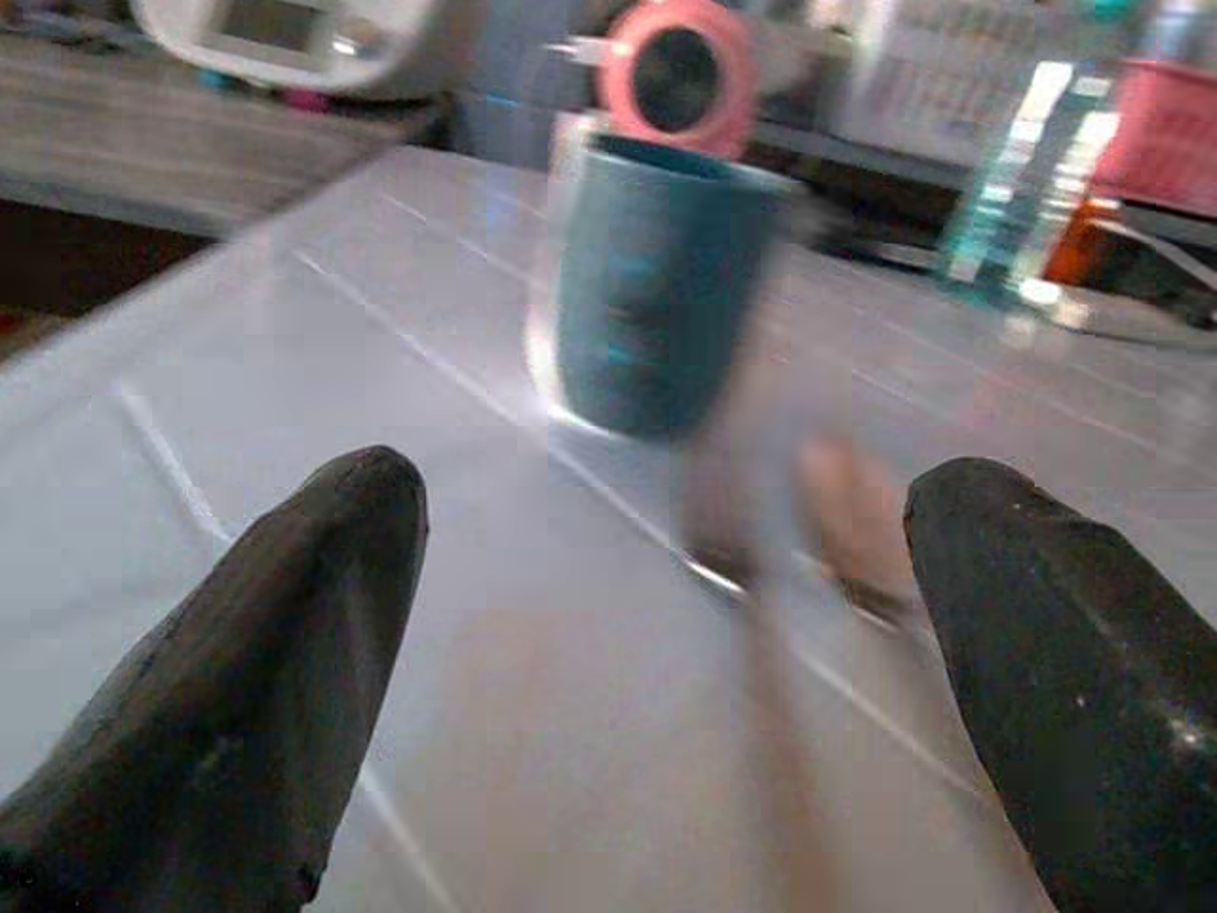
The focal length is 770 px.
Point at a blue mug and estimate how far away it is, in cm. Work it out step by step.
Pixel: (670, 229)
Edge pixels: (560, 259), (744, 320)
Span in the image = sqrt((744 - 560)^2 + (320 - 259)^2) = 194 px
Physical span ≈ 6.2 cm
Depth = focal length * physical span / span in the image = 770 * 6.2 / 194 = 24.6 cm
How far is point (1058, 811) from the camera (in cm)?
6.9
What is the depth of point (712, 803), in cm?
14.5
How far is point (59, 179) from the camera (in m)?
0.41
